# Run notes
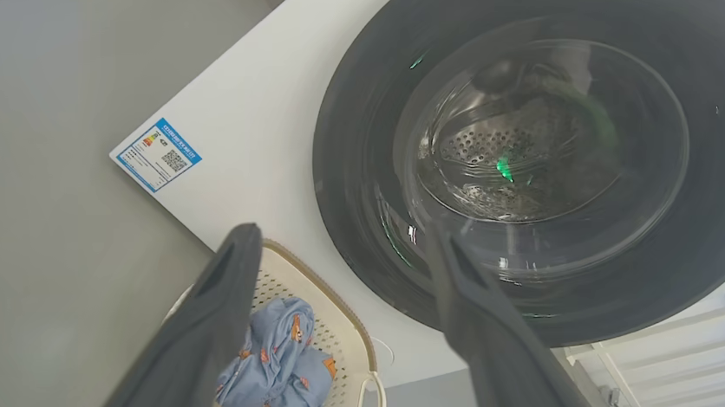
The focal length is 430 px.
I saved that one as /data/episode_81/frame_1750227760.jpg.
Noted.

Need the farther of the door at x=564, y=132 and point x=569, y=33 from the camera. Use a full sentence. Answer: Depth comparison of the door at x=564, y=132 and point x=569, y=33: the farther is the door at x=564, y=132.
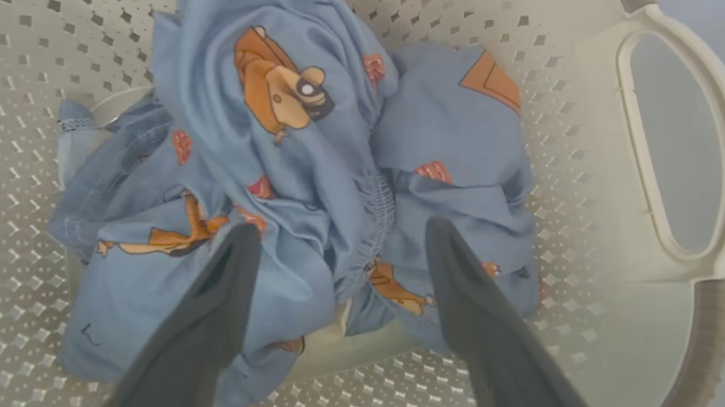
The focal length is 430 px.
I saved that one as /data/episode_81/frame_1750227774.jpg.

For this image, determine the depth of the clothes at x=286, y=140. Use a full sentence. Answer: The camera's distance to the clothes at x=286, y=140 comes out to 13 centimetres.
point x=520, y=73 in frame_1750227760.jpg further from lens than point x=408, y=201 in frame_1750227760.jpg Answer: no
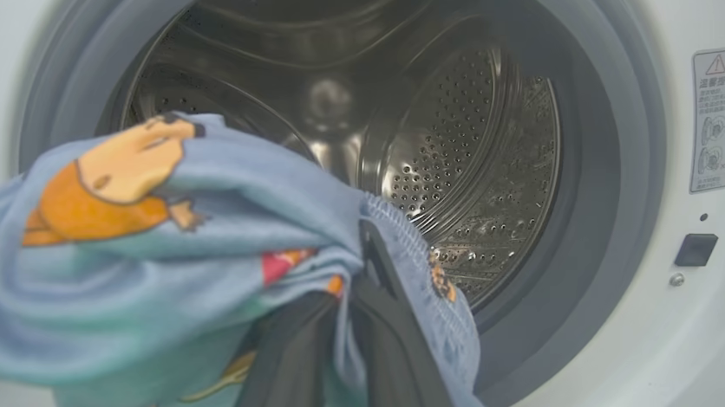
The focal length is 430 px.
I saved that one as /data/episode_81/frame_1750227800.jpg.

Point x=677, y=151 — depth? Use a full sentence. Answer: Point x=677, y=151 sits 22 centimetres from the camera.
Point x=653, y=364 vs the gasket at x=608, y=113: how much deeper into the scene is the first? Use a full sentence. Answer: Point x=653, y=364 is more remote from the camera than the gasket at x=608, y=113 by 8 centimetres.
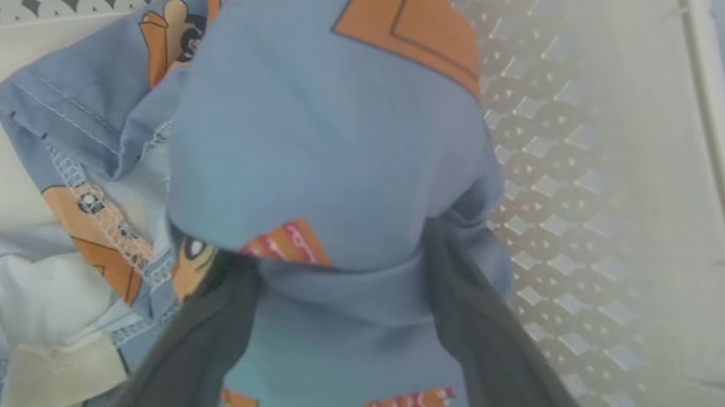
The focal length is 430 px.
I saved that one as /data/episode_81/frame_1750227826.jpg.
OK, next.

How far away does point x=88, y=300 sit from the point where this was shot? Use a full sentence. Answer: Looking through the camera, point x=88, y=300 is about 14 centimetres away.
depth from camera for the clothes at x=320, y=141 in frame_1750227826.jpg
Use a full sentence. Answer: The distance between the lens and the clothes at x=320, y=141 in frame_1750227826.jpg is 8 centimetres.
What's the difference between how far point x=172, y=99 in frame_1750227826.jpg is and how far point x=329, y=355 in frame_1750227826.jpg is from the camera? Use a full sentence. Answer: How much farther point x=172, y=99 in frame_1750227826.jpg is than point x=329, y=355 in frame_1750227826.jpg from the camera: 4 centimetres.
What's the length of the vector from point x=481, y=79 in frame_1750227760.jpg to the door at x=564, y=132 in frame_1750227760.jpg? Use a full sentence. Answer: The distance of point x=481, y=79 in frame_1750227760.jpg from the door at x=564, y=132 in frame_1750227760.jpg is about 13 centimetres.
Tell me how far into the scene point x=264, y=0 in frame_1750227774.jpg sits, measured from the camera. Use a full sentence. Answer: The estimated depth of point x=264, y=0 in frame_1750227774.jpg from the camera is 12 centimetres.
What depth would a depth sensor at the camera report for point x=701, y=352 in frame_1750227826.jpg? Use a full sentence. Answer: Point x=701, y=352 in frame_1750227826.jpg sits 11 centimetres from the camera.
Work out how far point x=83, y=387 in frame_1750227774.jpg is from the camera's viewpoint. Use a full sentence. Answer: Point x=83, y=387 in frame_1750227774.jpg lies at roughly 19 centimetres from the camera.
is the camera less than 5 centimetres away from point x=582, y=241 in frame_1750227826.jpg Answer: no
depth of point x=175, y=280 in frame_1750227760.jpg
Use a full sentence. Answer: In camera coordinates, point x=175, y=280 in frame_1750227760.jpg has a depth of 58 centimetres.
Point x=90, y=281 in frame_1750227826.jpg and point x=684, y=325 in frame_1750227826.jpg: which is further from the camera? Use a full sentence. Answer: Of the pair point x=90, y=281 in frame_1750227826.jpg and point x=684, y=325 in frame_1750227826.jpg, the one farther out is point x=90, y=281 in frame_1750227826.jpg.
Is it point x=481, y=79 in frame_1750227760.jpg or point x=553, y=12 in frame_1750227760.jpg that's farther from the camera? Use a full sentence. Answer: Of the two, point x=481, y=79 in frame_1750227760.jpg and point x=553, y=12 in frame_1750227760.jpg, the farther is point x=481, y=79 in frame_1750227760.jpg.
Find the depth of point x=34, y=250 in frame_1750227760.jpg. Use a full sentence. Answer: Point x=34, y=250 in frame_1750227760.jpg is at a depth of 45 centimetres.
